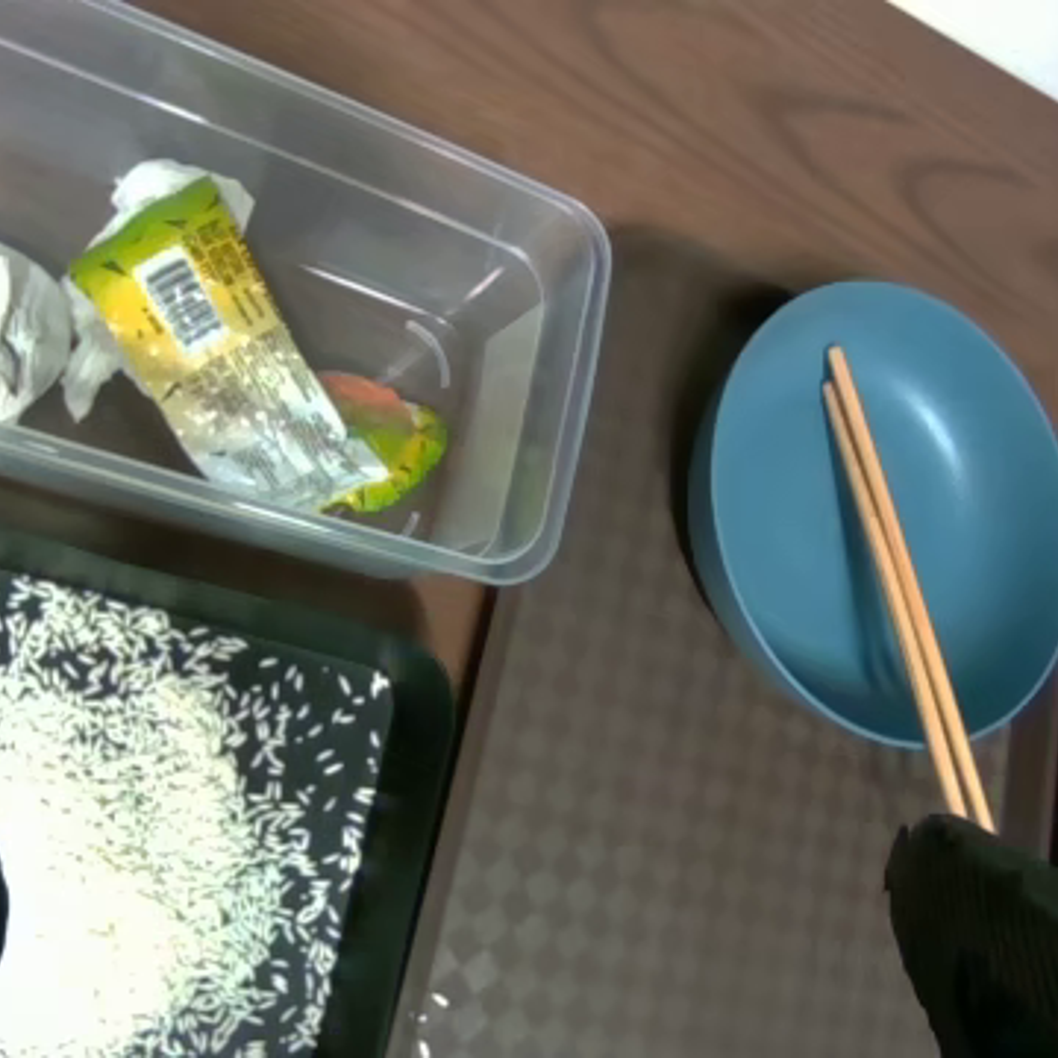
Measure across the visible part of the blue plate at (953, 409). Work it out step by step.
True size ≈ 18.2 cm
Edge pixels: (768, 666), (1016, 368)
Size in pixels = √((1016 - 768)² + (666 - 368)²) = 388 px
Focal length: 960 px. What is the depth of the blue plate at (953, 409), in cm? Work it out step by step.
Distance from the camera = focal length · true size / size in pixels = 960 · 18.2 / 388 = 45.0 cm
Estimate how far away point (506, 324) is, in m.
0.369
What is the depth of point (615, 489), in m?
0.416
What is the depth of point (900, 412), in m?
0.464
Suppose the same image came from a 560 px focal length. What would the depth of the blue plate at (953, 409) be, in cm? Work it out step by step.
Distance from the camera = focal length · true size / size in pixels = 560 · 18.2 / 388 = 26.3 cm
